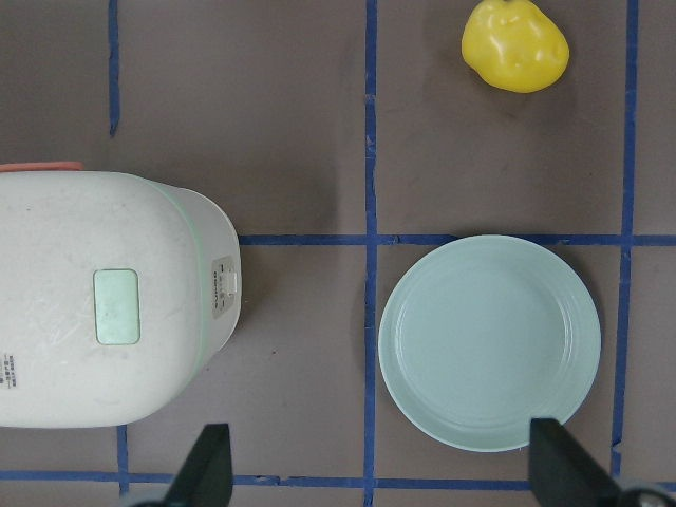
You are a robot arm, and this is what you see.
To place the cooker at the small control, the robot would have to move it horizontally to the right in the image.
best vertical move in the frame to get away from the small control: down
